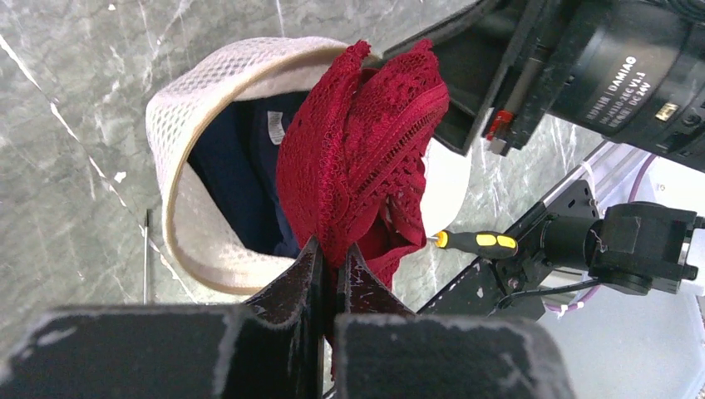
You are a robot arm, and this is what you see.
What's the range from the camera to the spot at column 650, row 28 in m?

Approx. 0.14 metres.

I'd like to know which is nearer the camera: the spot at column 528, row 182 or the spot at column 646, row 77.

The spot at column 646, row 77.

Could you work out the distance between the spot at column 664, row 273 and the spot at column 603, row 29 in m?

Approx. 0.28 metres.

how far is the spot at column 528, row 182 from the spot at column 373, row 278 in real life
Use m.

Approx. 0.41 metres.

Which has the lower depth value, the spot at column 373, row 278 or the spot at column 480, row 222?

The spot at column 373, row 278.

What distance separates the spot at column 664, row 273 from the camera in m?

Approx. 0.32 metres.

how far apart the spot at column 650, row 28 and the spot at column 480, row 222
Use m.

Approx. 0.29 metres.

